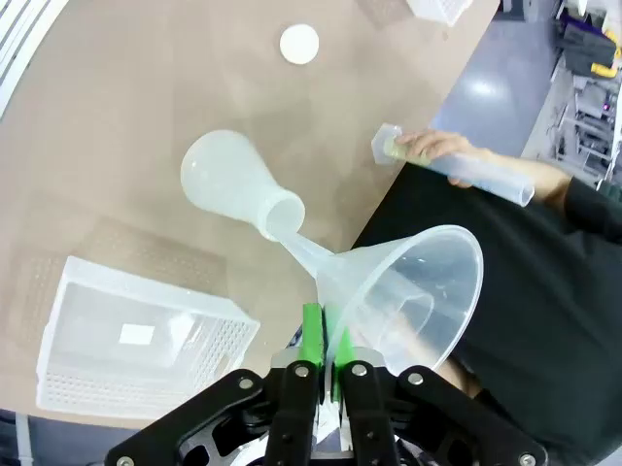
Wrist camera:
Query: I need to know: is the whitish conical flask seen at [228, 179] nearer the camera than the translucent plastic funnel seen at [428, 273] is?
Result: nope
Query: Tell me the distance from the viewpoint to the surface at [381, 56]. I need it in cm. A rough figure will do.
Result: 51
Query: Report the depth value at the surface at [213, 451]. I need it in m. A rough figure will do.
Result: 0.08
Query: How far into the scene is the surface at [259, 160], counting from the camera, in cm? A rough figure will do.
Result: 39
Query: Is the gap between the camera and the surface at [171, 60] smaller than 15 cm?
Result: nope
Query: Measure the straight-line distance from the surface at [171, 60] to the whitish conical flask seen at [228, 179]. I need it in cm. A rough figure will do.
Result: 16
